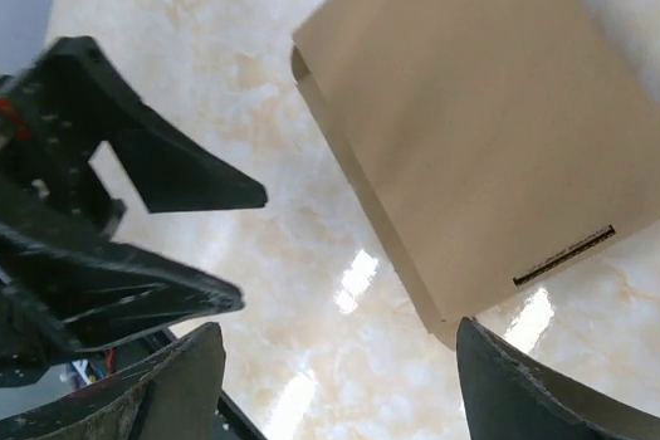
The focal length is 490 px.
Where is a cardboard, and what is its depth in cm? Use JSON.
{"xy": [499, 142], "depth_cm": 24.4}
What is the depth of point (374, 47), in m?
0.28
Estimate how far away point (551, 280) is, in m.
0.27
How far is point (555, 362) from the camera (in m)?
0.27
